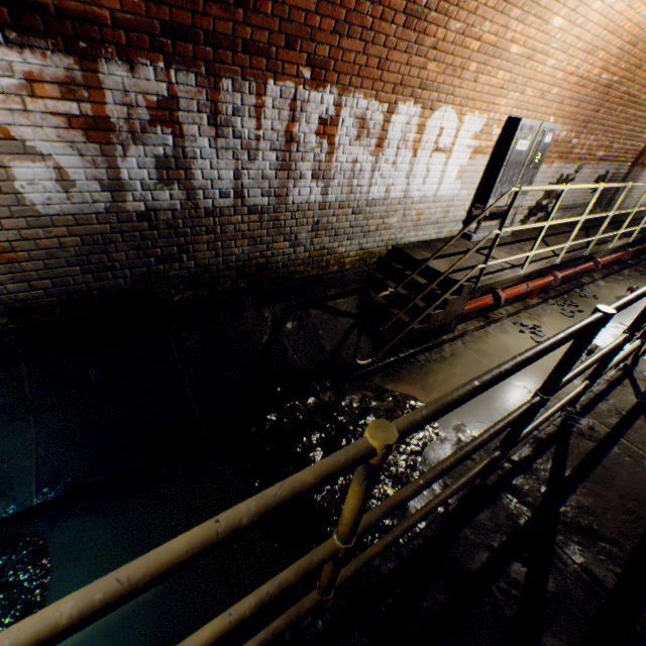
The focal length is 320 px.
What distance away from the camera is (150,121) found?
2.68 meters

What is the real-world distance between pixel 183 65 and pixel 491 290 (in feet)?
16.2

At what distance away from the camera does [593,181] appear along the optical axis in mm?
7969

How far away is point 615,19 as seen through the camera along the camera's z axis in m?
4.32

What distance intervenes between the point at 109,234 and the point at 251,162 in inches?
60.3

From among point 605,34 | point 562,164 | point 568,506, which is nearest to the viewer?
point 568,506

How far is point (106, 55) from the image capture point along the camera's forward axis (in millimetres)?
2316

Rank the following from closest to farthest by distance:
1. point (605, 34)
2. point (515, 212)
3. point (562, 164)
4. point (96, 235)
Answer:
point (96, 235) → point (605, 34) → point (515, 212) → point (562, 164)

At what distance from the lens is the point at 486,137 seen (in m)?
5.01

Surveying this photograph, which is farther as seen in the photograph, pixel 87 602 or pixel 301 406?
pixel 301 406

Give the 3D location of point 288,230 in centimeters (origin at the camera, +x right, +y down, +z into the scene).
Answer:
(-43, -114, 400)

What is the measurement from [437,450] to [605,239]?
23.5 ft

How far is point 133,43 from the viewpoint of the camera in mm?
2354

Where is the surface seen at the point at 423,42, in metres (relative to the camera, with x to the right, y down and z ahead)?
(1.08, -3.00, 3.46)

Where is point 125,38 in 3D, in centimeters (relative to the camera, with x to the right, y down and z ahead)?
(-142, -204, 232)

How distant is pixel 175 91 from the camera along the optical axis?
8.70 feet

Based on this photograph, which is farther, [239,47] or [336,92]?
[336,92]

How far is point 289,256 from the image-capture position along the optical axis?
4.23 meters

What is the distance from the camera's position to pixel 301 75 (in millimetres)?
3076

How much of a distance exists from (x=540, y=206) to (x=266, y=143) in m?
6.74

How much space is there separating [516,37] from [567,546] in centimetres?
531

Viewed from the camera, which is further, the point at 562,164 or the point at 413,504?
the point at 562,164

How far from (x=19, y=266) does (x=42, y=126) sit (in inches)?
45.7
